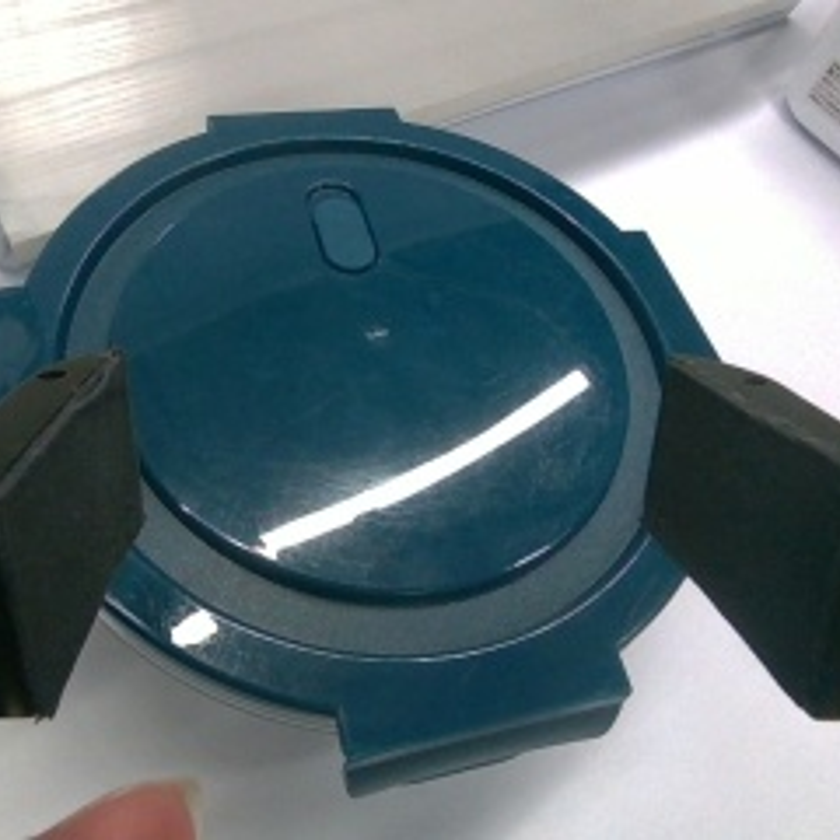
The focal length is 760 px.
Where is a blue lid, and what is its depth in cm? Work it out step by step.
Location: (397, 327)
Edge pixels: (77, 210), (645, 619)
Size in pixels = √((645 − 77)² + (619 − 210)²) = 700 px
Physical size ≈ 14.2 cm
Depth = focal length × physical size ÷ size in pixels = 760 × 14.2 ÷ 700 = 15.4 cm
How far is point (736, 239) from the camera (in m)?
0.296
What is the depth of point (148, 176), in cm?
17.4
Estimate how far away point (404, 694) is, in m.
0.124
